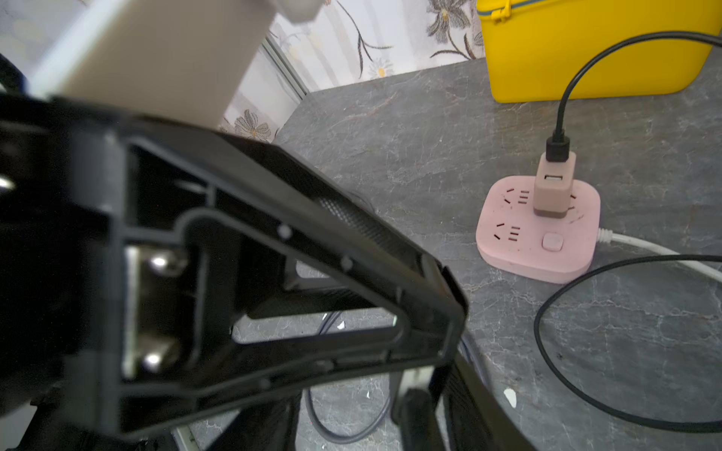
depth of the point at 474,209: 12.7 inches
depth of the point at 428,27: 20.2 inches
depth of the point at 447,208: 13.4 inches
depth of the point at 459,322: 2.4 inches
